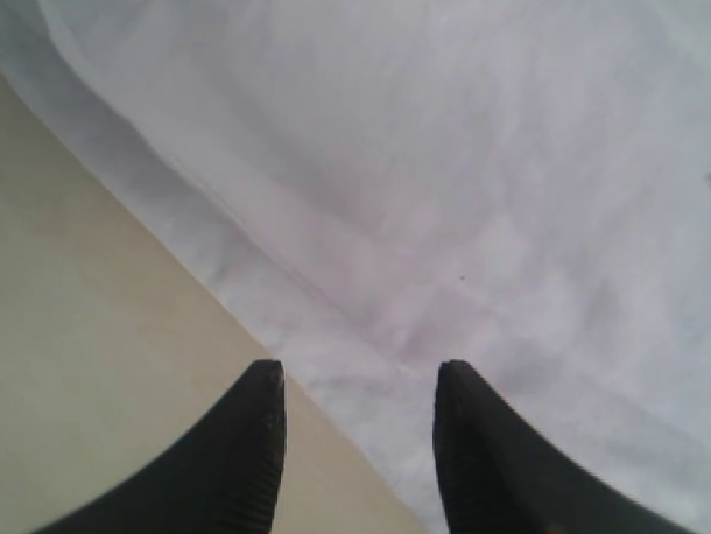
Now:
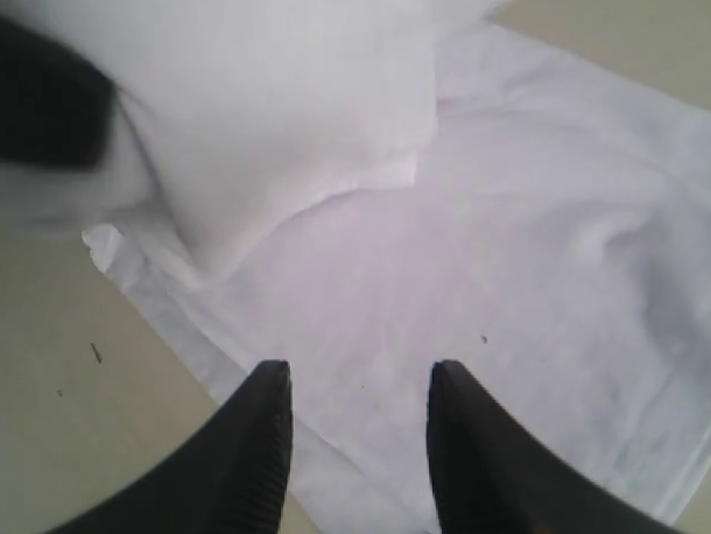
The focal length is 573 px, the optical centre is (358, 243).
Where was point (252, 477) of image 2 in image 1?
on the gripper
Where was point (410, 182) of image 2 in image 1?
out of view
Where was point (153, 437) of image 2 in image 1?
[27, 361]
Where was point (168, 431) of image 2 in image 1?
[41, 353]
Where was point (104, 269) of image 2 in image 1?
out of view
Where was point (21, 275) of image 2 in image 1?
out of view
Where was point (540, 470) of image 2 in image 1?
on the gripper
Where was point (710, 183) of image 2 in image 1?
out of view
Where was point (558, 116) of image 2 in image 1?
out of view
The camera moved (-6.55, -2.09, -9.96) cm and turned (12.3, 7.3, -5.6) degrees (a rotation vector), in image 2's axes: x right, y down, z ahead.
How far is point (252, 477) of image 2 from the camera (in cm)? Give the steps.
Match in image 1: it moves with the camera, so can't triangulate
Depth by eye: about 8.2 cm
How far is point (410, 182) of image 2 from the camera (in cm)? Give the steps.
Match in image 1: out of view, so can't triangulate
Depth by eye: about 28.4 cm
